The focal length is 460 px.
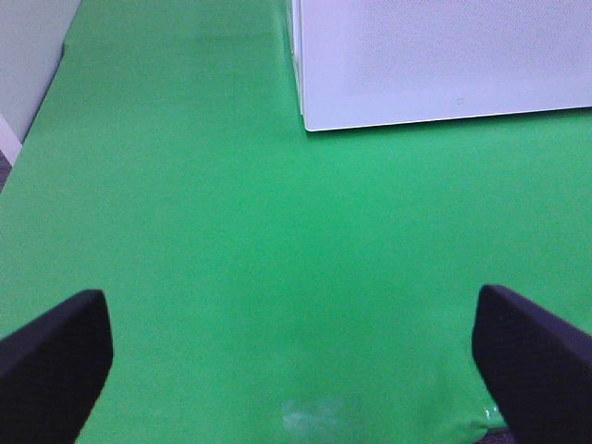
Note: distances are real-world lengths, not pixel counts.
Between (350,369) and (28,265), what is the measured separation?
1.065 ft

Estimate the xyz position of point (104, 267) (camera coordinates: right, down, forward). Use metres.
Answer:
(-0.184, 0.064, 0.445)

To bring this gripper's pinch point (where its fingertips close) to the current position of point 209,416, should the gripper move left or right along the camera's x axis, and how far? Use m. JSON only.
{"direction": "left", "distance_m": 0.064}

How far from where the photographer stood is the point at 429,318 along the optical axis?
39.5 centimetres

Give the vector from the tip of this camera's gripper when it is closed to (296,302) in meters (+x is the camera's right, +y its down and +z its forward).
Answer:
(0.002, 0.058, 0.290)

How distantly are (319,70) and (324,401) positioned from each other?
0.324 meters

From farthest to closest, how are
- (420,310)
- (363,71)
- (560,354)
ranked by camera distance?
1. (363,71)
2. (420,310)
3. (560,354)

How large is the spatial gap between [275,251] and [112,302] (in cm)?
15.6

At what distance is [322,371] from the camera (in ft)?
1.208

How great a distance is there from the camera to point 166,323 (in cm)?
40.3

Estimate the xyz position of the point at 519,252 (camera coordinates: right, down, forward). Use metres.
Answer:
(0.214, 0.047, 0.437)

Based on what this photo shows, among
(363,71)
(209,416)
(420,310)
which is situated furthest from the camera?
(363,71)

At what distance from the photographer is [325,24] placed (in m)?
0.449

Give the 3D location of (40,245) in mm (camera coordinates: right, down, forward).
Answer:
(-257, 44, 467)

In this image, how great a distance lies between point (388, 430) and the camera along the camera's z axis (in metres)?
0.337

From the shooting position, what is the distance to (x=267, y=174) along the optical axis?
52.5 centimetres

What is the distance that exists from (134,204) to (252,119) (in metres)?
0.188

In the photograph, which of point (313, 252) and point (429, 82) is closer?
point (313, 252)

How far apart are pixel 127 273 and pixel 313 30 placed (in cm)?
29.8

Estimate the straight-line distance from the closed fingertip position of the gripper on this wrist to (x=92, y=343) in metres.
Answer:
0.049

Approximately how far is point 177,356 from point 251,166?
0.764ft

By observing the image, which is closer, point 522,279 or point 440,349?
point 440,349

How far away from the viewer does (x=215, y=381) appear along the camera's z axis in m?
0.367

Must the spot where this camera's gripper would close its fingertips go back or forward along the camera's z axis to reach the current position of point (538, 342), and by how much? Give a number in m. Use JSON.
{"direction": "back", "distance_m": 0.026}

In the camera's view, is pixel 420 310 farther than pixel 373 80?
No

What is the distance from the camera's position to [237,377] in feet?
1.206

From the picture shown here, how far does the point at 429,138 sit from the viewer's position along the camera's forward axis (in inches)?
21.78
